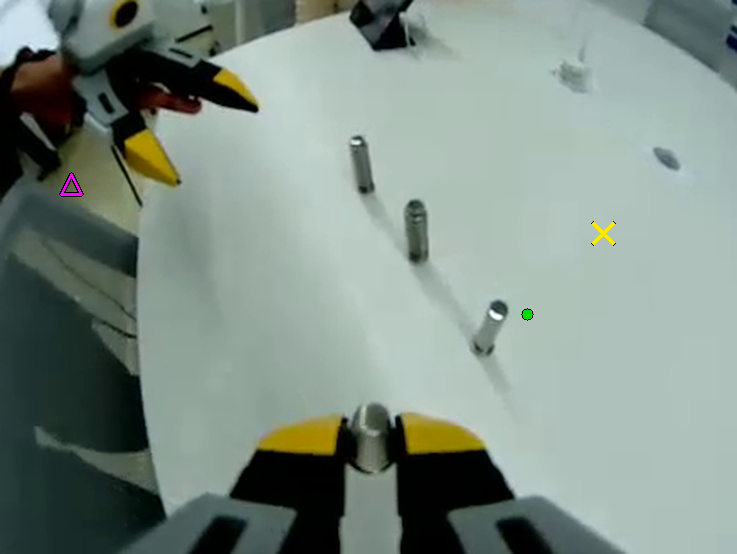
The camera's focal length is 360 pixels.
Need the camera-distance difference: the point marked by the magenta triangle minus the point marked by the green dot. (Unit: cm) 170.9
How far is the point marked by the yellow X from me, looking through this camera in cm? 25.9
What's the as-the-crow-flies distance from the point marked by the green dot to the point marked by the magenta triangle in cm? 304.0
